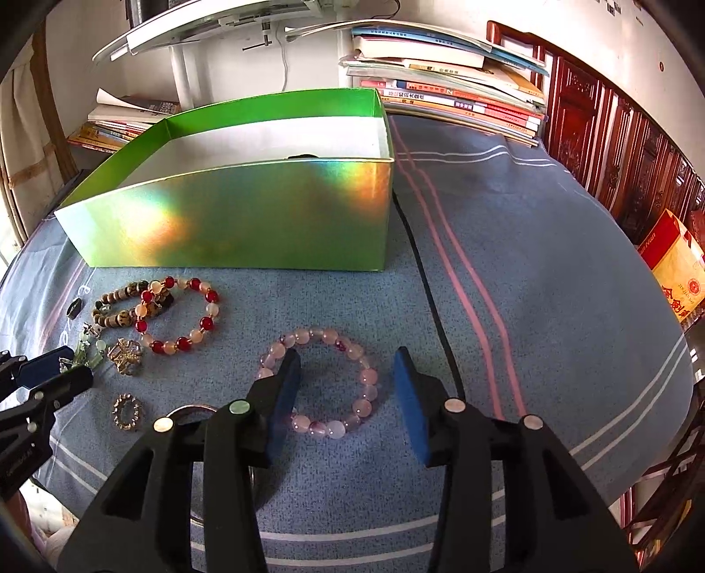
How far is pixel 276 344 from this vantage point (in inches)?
5.22

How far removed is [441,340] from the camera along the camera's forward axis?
0.135 meters

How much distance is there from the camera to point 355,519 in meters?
0.081

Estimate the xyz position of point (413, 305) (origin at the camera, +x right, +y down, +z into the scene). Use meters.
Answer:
(0.037, 0.010, 0.150)

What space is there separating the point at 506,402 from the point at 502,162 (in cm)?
26.9

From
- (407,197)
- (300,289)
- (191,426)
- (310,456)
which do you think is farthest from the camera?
(407,197)

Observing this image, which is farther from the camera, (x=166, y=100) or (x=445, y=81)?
(x=166, y=100)

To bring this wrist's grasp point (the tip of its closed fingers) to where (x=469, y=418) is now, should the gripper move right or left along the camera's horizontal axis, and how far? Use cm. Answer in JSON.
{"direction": "right", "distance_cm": 3.5}

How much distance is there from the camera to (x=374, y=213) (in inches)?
5.08

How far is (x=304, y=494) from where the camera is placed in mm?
88

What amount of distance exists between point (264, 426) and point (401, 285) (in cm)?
11.3

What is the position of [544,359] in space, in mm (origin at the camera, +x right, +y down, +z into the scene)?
(113, 42, 122)

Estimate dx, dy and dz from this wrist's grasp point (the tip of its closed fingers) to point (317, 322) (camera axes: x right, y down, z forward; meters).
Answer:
(-0.018, -0.017, 0.014)

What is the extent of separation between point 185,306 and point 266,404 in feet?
0.359

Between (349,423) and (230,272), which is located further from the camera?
(230,272)

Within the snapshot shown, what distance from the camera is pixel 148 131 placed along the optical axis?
22.0 cm

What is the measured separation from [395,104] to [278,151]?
19.9cm

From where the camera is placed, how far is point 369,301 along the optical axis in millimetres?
152

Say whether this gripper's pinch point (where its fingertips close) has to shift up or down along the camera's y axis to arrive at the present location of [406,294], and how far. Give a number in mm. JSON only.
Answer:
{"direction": "up", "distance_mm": 32}

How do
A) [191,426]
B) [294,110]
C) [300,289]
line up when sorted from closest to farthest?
[191,426]
[300,289]
[294,110]

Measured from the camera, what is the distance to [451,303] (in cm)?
14.9

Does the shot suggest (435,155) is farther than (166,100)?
No

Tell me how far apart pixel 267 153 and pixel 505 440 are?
33.8cm

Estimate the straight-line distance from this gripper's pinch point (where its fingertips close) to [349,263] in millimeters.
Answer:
57

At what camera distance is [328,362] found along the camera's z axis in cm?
12.9

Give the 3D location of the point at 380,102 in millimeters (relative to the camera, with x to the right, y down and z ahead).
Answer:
(26, -151, 185)

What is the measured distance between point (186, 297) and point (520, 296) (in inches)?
8.53
